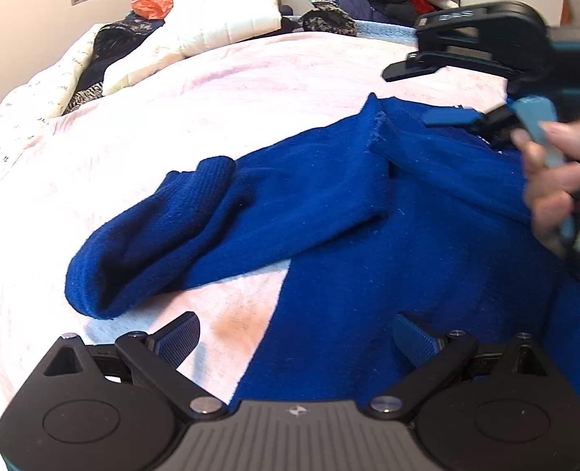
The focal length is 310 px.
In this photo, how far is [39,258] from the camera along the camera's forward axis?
19.0 centimetres

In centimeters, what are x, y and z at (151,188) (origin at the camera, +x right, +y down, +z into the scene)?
(-11.8, -4.0, 24.2)

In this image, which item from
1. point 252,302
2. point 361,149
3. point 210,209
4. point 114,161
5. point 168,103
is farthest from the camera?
point 168,103

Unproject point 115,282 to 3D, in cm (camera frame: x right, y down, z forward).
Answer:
(-9.3, 2.4, 14.4)

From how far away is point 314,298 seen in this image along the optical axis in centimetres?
16.5

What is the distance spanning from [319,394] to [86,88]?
878 millimetres

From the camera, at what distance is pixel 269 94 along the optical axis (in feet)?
1.195

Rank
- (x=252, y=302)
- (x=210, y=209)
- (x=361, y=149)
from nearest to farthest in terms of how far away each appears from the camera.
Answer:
(x=252, y=302)
(x=210, y=209)
(x=361, y=149)

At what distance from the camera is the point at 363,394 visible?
0.124 meters

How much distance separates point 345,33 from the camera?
0.665 metres

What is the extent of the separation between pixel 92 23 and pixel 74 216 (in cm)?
196.3

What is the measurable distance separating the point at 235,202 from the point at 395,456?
0.626 ft

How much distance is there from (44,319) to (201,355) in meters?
0.124

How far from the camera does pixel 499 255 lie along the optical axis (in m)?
0.174

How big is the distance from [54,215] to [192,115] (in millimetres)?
195

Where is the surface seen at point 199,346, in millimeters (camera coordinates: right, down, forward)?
(-48, 59, 151)

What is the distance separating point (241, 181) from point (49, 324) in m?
0.176

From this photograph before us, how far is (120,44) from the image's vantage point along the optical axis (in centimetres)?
64.6

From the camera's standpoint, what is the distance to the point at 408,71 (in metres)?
0.174

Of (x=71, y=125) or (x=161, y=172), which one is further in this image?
(x=71, y=125)

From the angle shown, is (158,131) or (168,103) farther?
(168,103)

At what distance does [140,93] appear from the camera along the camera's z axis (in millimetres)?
439

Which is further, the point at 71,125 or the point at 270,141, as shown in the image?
the point at 71,125
